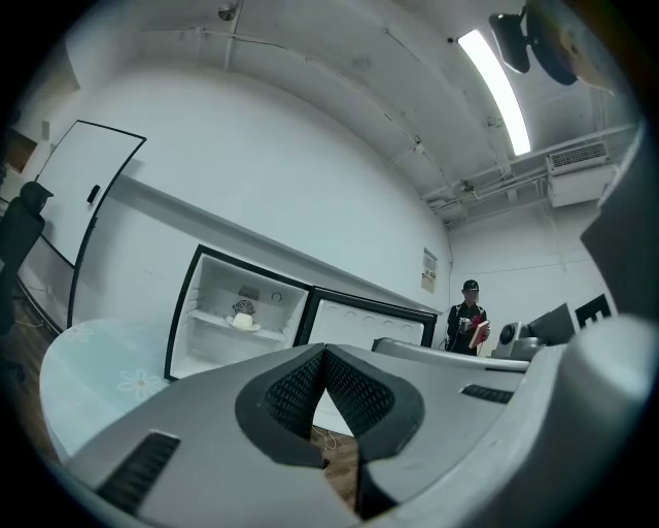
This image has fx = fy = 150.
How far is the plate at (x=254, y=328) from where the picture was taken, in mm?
499 millimetres.
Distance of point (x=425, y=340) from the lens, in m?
0.397 metres.
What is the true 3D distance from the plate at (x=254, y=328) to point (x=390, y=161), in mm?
2204 millimetres.
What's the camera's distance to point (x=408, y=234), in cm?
170.8 centimetres.
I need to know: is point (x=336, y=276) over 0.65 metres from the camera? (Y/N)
Y.
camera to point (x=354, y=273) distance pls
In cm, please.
125.9 centimetres.
